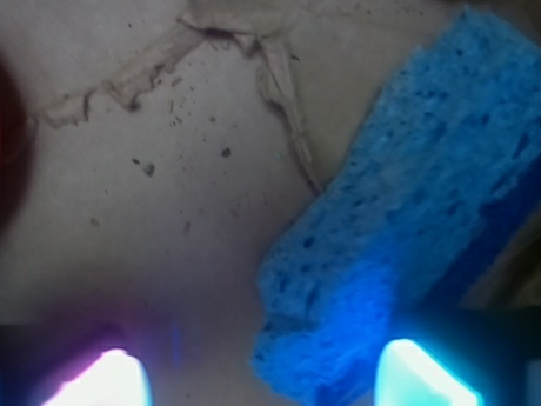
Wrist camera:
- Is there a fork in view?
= No, there is no fork in view.
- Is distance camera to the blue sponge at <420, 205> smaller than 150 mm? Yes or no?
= Yes
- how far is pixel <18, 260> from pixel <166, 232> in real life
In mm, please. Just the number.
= 34
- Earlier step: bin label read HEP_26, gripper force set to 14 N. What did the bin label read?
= The bin label read HEP_26.
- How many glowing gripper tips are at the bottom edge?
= Two
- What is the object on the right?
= It is a blue sponge.
